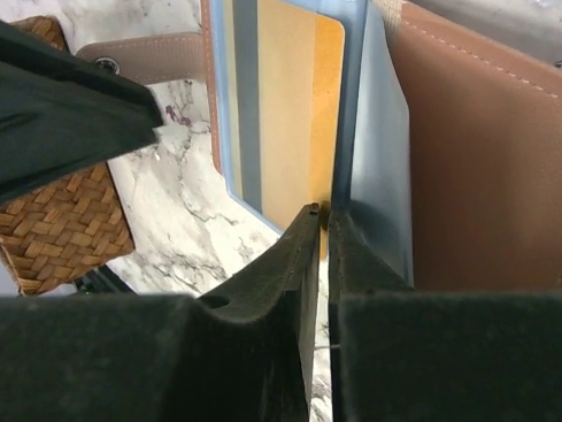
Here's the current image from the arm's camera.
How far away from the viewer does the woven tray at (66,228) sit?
32.7 cm.
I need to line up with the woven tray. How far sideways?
19.7 cm to the left.
